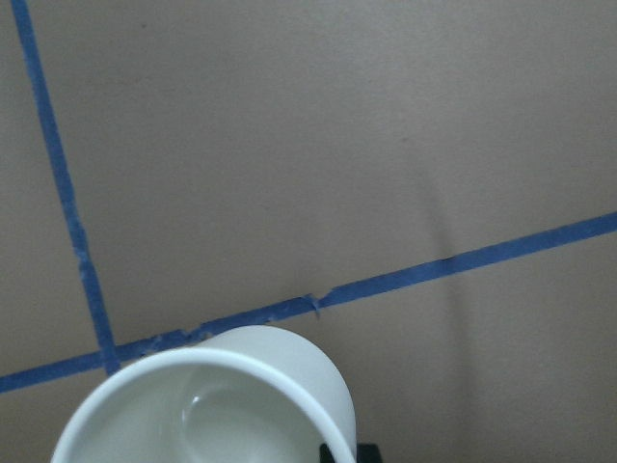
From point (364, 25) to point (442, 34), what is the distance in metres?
0.043

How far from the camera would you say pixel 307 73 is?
252 mm

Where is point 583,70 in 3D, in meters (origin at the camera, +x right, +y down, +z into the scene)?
(0.148, -0.086, 0.239)

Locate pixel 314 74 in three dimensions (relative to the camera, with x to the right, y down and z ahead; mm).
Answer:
(3, -88, 252)

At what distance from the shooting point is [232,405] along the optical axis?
21.2 centimetres

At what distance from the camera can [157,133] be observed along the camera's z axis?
0.851ft

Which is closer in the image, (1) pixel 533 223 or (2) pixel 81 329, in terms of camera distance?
(1) pixel 533 223

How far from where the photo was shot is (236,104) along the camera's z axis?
0.255m

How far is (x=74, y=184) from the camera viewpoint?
26.3cm

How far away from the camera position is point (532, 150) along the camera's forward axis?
9.45 inches

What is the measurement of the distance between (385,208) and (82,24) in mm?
211

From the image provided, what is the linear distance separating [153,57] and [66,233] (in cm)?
11.6

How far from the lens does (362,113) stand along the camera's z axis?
9.79 inches

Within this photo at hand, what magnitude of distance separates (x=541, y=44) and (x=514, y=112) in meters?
0.040

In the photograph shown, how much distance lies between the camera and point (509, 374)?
0.781 ft

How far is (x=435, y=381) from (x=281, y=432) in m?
0.088

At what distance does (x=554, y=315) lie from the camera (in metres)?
0.237

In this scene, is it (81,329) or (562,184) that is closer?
(562,184)

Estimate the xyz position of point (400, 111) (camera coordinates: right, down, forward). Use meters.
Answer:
(0.051, -0.066, 0.247)

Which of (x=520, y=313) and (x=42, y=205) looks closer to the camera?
(x=520, y=313)

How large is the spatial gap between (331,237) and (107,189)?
5.29 inches
